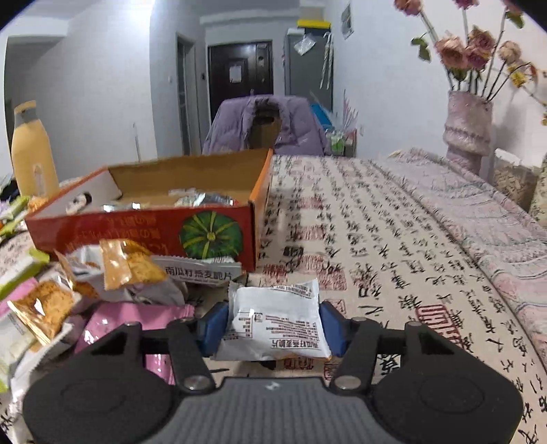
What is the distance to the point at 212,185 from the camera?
1.411ft

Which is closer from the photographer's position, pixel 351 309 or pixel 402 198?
pixel 351 309

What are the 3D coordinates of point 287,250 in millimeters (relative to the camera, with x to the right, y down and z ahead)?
(15, 30, 269)

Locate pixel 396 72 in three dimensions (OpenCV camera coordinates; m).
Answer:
(0.620, -0.784, 1.039)

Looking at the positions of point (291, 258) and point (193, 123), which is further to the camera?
point (193, 123)

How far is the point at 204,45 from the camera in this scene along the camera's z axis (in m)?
3.708

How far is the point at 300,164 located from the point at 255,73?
169.65 inches

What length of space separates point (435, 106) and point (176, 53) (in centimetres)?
332.3

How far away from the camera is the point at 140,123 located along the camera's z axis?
2.416m

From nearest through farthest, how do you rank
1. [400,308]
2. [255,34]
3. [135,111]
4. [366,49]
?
[400,308]
[366,49]
[135,111]
[255,34]

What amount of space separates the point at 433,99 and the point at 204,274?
103.4 centimetres

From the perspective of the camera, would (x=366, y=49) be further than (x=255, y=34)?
No

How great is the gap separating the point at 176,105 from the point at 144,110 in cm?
75.3

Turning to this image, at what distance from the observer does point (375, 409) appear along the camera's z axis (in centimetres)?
4.2

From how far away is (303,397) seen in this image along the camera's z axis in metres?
0.048

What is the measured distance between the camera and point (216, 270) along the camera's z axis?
0.565ft

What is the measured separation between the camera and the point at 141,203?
41.0cm

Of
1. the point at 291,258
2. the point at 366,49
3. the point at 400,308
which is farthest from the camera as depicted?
the point at 366,49

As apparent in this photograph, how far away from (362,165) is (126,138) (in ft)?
9.138

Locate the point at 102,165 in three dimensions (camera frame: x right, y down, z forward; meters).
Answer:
(-2.082, -0.742, 2.586)

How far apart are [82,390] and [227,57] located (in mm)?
4967

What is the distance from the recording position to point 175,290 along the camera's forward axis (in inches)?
7.01

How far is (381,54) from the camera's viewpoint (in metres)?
1.175
